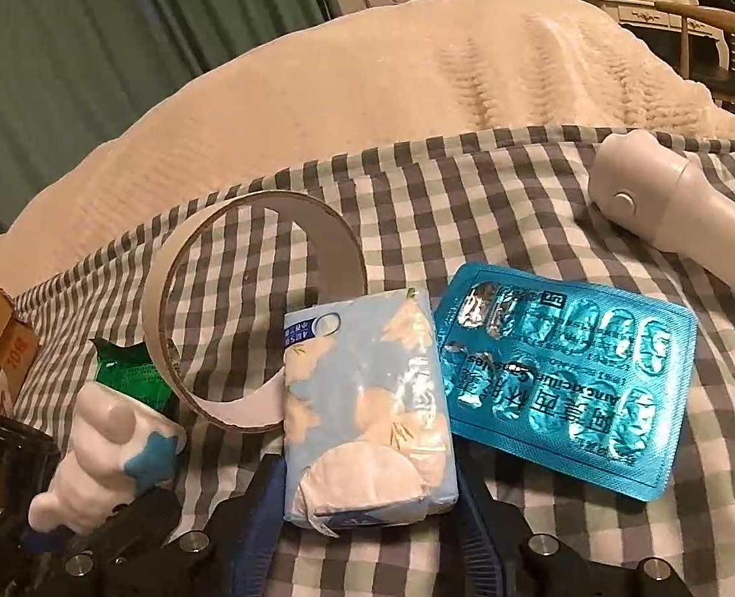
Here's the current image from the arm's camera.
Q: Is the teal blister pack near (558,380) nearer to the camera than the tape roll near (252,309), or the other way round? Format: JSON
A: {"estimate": "teal blister pack"}
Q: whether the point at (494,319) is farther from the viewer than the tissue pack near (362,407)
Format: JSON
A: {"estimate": true}
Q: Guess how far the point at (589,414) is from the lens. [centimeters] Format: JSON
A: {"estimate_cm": 9.9}
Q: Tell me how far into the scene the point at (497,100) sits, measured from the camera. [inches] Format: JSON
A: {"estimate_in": 9.5}
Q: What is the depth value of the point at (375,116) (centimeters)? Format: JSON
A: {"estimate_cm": 26.4}
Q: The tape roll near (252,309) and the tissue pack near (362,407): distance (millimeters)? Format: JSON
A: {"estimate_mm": 99}
